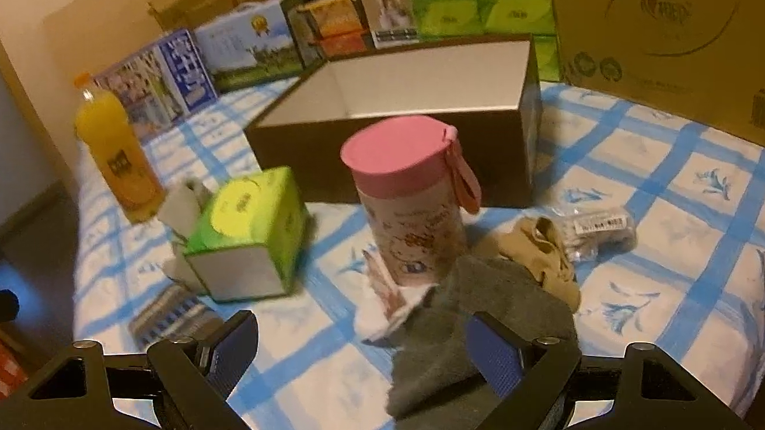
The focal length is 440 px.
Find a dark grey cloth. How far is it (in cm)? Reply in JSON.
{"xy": [439, 396], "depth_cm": 28.6}
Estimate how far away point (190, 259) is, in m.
0.426
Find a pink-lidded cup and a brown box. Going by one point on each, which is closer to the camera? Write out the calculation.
Pink-lidded cup: pixel (413, 177), depth ≈ 33.7 cm
Brown box: pixel (481, 88), depth ≈ 62.2 cm
Compare the depths: 33.7 < 62.2
Answer: pink-lidded cup
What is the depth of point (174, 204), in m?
0.493
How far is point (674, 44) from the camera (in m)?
0.430
